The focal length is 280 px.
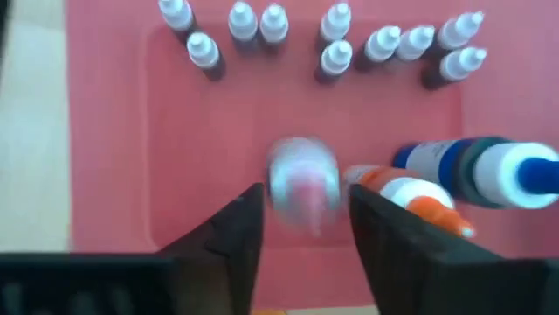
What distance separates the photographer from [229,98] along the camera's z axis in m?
0.203

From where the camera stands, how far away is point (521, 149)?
0.115 metres

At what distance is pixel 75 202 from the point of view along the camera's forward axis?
19.8cm

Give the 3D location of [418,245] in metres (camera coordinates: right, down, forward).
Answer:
(0.031, 0.020, 0.063)

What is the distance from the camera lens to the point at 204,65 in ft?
0.569

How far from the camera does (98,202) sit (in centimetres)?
19.8

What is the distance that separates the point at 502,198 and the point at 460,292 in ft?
0.300

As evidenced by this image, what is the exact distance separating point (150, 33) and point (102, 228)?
0.142 meters

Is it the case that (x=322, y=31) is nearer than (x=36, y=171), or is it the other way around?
(x=322, y=31)

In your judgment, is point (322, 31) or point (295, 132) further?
point (295, 132)

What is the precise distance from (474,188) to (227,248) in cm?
11.9

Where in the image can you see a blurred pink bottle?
(301,182)

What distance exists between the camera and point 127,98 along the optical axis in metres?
0.198

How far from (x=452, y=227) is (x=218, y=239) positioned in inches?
2.95

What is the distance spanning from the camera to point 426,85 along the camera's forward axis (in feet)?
0.681

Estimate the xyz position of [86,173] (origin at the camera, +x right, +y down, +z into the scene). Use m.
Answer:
(-0.135, 0.012, 0.198)

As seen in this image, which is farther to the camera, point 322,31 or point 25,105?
point 25,105

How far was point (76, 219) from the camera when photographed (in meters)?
0.198
